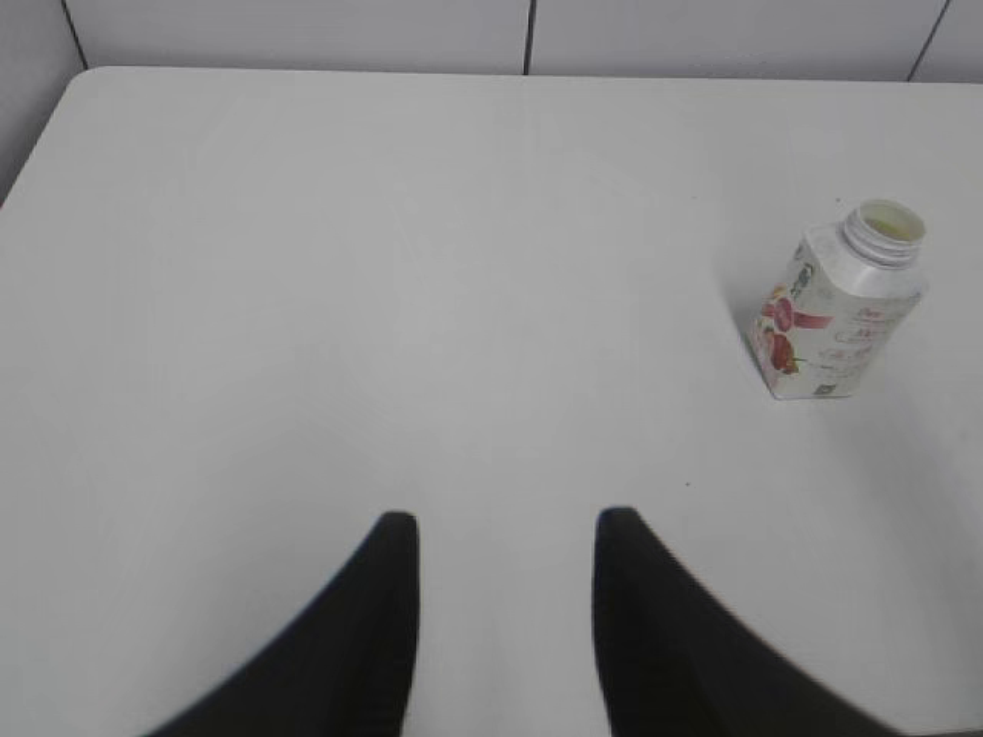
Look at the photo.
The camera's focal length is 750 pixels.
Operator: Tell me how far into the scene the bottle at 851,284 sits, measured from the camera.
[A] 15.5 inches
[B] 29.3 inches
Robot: [A]
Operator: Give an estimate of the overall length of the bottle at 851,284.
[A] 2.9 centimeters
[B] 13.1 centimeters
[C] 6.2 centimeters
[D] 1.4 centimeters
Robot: [B]
